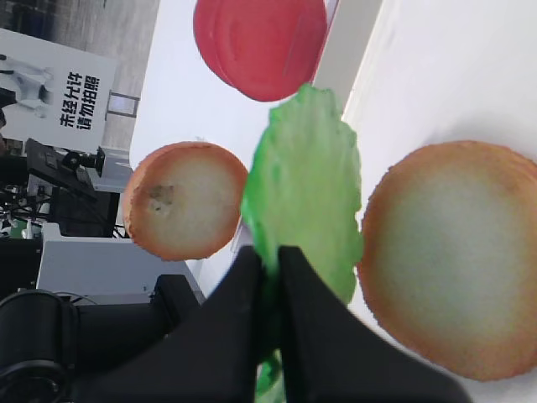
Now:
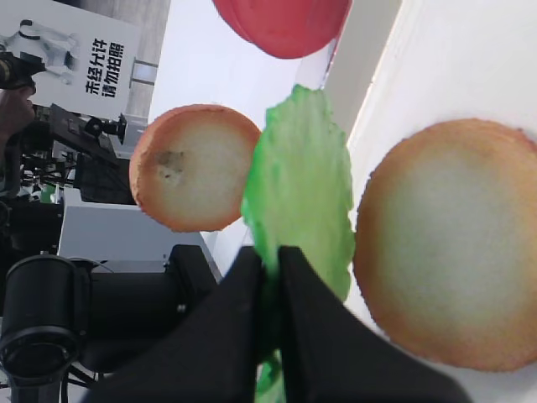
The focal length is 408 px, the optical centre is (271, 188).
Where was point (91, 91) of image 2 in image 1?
[65, 123]
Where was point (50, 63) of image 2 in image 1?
[24, 97]
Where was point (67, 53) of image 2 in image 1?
[41, 86]
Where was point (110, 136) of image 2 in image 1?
[88, 169]
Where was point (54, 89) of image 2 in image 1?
[27, 122]
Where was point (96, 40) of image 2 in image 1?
[71, 74]
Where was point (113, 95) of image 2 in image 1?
[88, 127]
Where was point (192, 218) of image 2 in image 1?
[181, 247]
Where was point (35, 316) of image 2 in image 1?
[25, 351]
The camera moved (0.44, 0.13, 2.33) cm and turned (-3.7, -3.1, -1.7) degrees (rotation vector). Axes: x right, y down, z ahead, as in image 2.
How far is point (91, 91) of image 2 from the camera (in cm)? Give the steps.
Match in image 1: (65, 123)
Lens distortion: small
With the camera's turn undone = (65, 123) rotated by (3.7, 3.1, 1.7) degrees = (92, 92)
Parallax in x = 92 − 91 = 1 px, too small to triangulate
Depth ≈ 265.7 cm
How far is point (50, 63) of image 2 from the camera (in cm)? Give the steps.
Match in image 1: (24, 97)
Lens distortion: small
With the camera's turn undone = (24, 97) rotated by (3.7, 3.1, 1.7) degrees = (53, 65)
Parallax in x = 53 − 50 = 3 px, too small to triangulate
Depth ≈ 252.3 cm
